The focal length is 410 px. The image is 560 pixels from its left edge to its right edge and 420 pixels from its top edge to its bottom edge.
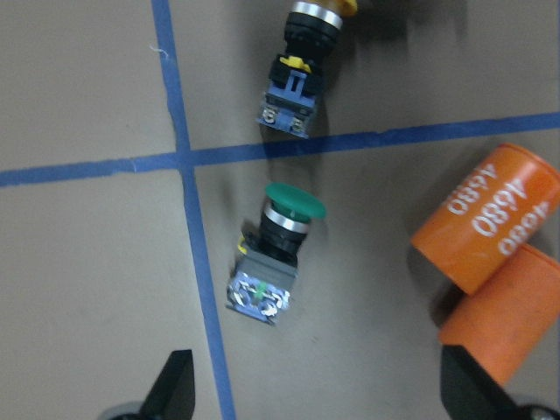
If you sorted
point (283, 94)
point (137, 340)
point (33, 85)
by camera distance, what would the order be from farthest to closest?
point (137, 340) > point (33, 85) > point (283, 94)

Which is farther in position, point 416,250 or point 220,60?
point 416,250

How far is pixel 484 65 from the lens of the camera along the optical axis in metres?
0.245

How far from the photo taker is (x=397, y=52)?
0.243 m

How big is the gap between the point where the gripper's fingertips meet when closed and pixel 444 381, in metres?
0.048

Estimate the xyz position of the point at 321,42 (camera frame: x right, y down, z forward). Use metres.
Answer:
(0.021, -0.090, 0.215)

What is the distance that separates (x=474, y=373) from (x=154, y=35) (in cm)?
23.3

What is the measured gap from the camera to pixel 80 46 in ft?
0.777

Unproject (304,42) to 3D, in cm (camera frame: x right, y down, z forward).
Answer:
(1.1, -9.0, 21.5)

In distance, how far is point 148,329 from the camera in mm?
273

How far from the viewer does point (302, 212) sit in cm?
22.6

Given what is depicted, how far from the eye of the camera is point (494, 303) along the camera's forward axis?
9.80 inches

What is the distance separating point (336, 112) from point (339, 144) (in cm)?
2.0

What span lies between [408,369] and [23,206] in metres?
0.277

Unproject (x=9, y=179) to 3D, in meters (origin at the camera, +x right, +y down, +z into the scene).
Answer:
(-0.170, -0.020, 0.251)

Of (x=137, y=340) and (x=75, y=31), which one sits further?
(x=137, y=340)

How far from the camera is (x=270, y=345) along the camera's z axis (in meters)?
0.278

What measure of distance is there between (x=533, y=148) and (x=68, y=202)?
11.68 inches

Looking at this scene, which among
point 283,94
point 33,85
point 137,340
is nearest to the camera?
point 283,94

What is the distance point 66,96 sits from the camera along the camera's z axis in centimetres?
24.2

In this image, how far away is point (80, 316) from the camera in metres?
0.270

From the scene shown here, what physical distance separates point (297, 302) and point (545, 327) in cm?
15.3

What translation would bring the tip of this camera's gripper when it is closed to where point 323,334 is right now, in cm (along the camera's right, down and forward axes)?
(1.6, 2.7, 11.7)

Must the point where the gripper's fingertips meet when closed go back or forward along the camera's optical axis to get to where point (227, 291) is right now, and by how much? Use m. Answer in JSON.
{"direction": "forward", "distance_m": 0.084}

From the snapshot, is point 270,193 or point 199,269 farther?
point 199,269

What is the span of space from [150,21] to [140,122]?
0.193 feet

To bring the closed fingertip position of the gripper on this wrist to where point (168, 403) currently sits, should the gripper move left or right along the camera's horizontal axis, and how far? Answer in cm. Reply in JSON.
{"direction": "left", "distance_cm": 4.5}
